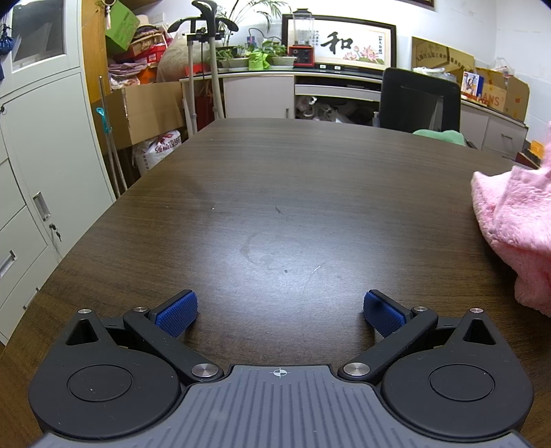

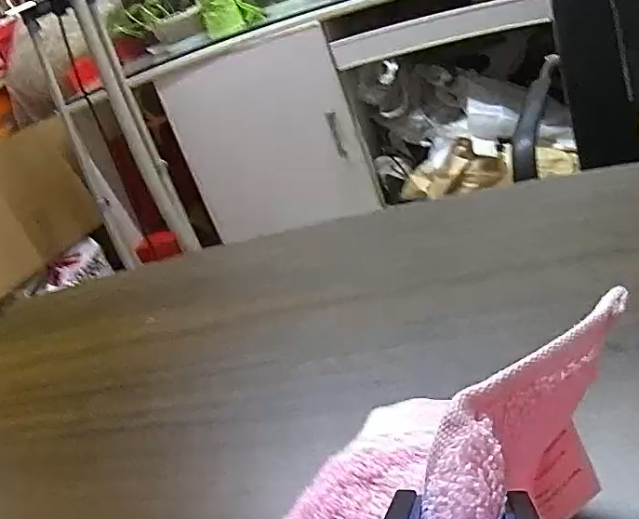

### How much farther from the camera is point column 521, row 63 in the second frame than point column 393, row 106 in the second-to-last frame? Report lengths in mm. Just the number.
465

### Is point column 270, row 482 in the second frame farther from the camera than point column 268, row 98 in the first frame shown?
No.

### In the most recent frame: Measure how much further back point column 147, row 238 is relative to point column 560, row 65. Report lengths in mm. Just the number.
647

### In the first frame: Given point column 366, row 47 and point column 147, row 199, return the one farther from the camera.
point column 366, row 47

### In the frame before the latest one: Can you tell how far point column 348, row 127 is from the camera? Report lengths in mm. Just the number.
474

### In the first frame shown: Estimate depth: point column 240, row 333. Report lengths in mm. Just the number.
140

